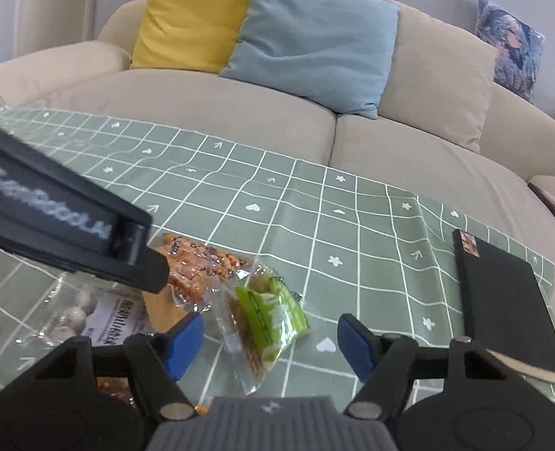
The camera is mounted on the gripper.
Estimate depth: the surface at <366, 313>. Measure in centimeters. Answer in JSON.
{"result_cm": 24.8}
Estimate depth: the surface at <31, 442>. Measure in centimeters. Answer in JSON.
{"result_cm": 3.4}
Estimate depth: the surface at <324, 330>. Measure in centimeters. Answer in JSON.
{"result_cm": 22.6}
